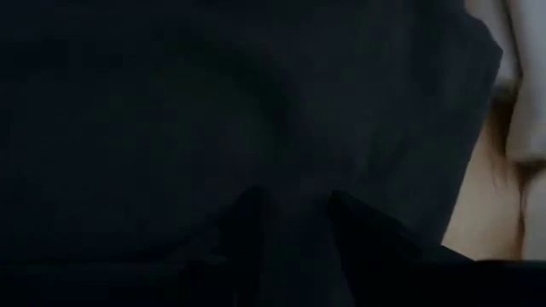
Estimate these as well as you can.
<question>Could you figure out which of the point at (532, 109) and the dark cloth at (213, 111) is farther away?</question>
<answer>The point at (532, 109).</answer>
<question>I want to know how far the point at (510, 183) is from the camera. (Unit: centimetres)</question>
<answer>Around 17.9 cm.</answer>
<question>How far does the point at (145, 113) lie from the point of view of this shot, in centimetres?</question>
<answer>Around 10.6 cm.</answer>
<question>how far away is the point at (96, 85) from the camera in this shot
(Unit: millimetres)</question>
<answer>Around 102 mm.</answer>
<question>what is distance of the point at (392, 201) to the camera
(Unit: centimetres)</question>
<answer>Around 13.8 cm.</answer>
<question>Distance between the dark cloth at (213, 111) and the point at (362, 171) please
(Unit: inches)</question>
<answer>Around 3.0 in.</answer>
